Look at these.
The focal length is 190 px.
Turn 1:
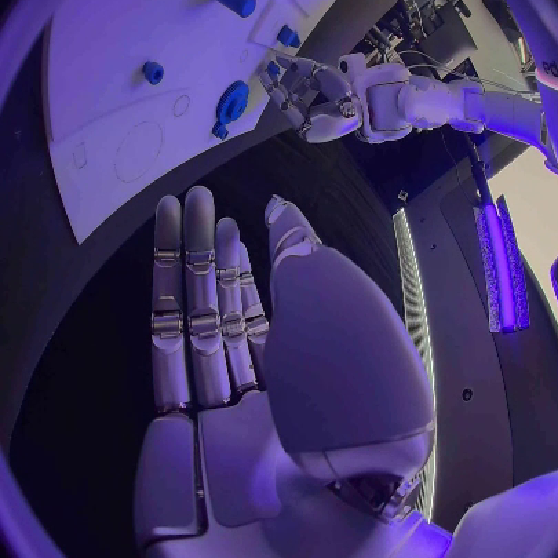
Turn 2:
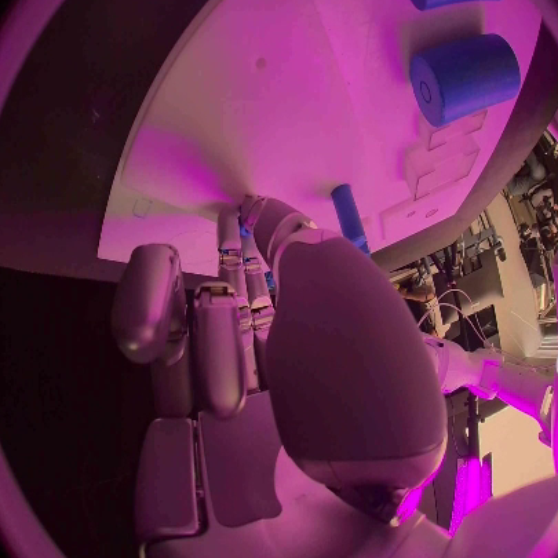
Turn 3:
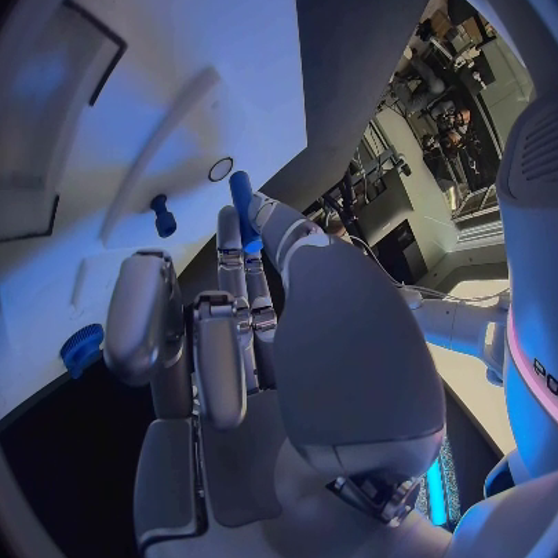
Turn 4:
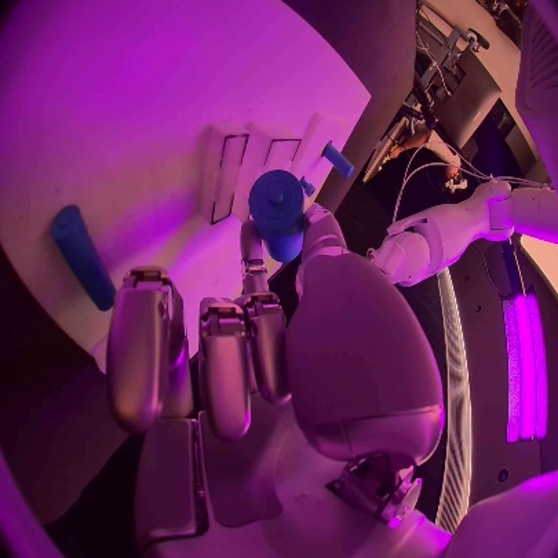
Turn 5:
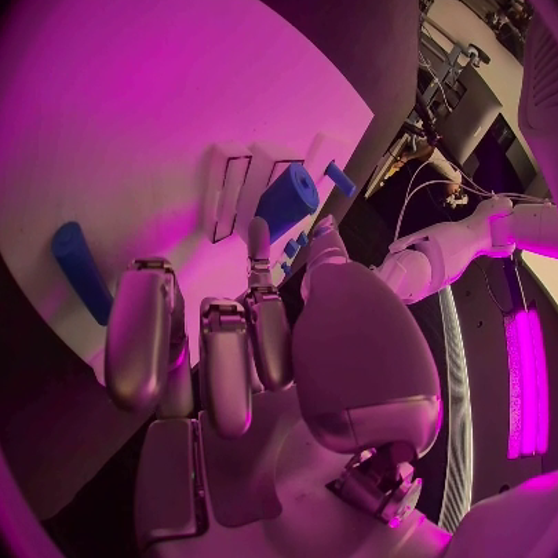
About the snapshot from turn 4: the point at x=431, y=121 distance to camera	47 cm
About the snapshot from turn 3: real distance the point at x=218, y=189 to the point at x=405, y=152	328 cm
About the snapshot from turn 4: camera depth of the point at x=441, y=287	221 cm
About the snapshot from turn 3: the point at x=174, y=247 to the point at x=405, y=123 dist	344 cm
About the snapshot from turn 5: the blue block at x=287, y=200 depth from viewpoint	11 cm
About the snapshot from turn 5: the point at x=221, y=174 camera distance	10 cm
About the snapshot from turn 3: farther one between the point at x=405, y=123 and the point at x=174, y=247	The point at x=405, y=123
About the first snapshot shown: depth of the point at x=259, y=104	32 cm
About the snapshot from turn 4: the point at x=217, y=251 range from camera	18 cm
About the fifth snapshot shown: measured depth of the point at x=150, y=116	5 cm
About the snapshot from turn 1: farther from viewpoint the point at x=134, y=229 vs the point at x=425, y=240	The point at x=425, y=240
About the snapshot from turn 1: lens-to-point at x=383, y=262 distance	188 cm
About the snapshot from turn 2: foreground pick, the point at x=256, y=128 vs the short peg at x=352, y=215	The point at x=256, y=128
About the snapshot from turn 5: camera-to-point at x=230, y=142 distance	10 cm
